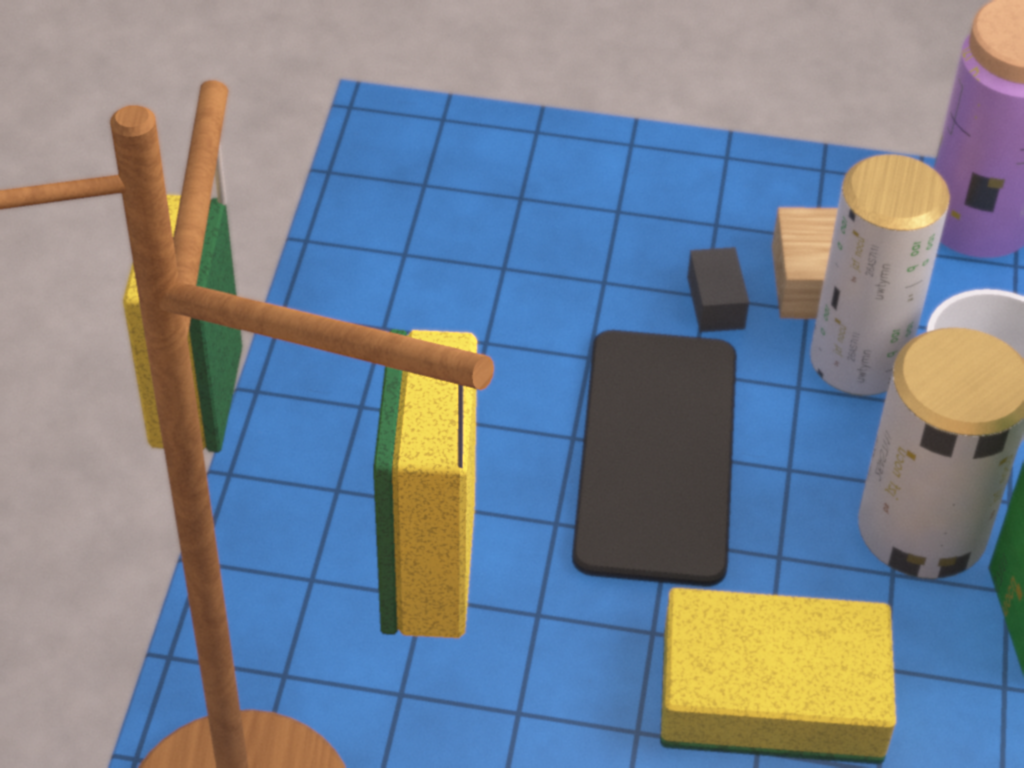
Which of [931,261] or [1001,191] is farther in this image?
[1001,191]

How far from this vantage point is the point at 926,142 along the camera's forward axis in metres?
2.59

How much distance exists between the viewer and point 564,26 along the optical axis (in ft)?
8.90

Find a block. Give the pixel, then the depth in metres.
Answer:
(717, 289), 1.164 metres

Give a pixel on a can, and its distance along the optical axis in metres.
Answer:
[943, 452], 0.990 metres

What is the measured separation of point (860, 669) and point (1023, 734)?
0.09 m

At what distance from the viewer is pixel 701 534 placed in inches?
42.28

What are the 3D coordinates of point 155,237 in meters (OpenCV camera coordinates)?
(-0.113, -0.046, 0.676)

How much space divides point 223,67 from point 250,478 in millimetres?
1625

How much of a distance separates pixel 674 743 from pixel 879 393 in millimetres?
248

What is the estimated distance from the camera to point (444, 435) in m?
0.68

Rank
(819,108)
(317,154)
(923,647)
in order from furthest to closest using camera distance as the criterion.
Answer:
1. (819,108)
2. (317,154)
3. (923,647)

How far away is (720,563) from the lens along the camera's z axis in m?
1.06

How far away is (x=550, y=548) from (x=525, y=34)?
5.603ft

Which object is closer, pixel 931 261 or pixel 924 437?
pixel 924 437

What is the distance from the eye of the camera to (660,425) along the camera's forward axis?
3.672 ft

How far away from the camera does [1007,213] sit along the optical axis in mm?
1180

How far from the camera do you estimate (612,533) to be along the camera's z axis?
42.25 inches

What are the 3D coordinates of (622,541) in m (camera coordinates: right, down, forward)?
(0.055, 0.079, 1.070)
